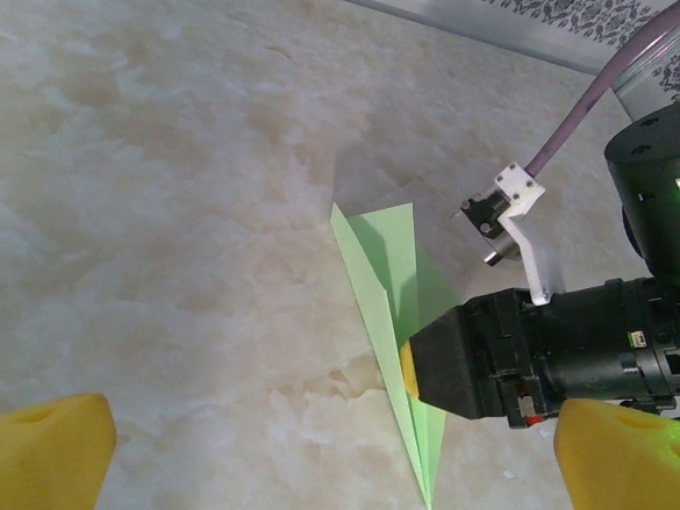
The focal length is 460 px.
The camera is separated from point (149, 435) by 23.8 cm.
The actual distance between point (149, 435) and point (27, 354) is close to 7.5 cm.
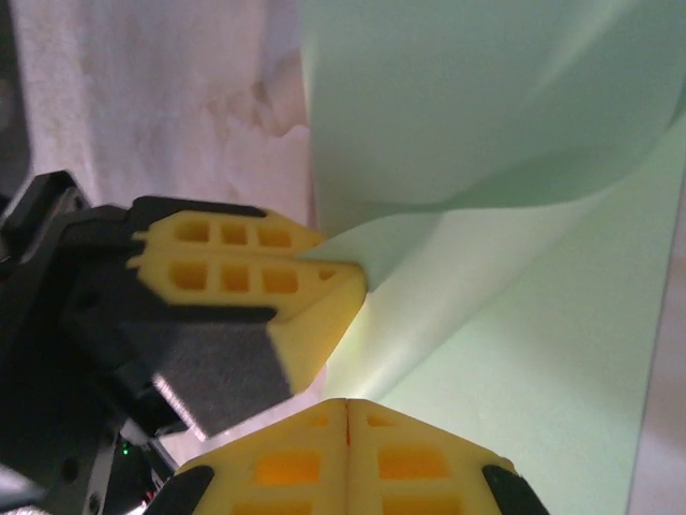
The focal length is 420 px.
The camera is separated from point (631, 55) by 7.5 cm.
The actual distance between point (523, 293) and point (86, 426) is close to 11.2 cm.
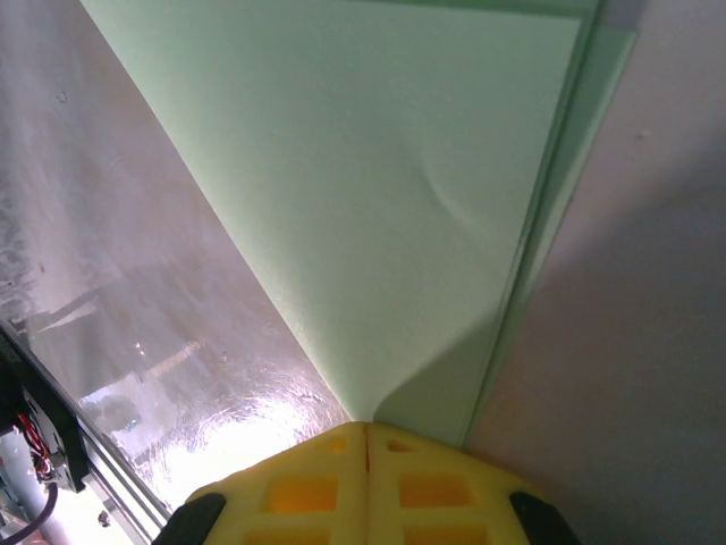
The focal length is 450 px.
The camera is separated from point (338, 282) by 8.4 cm.
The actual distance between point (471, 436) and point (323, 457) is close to 2.5 cm.
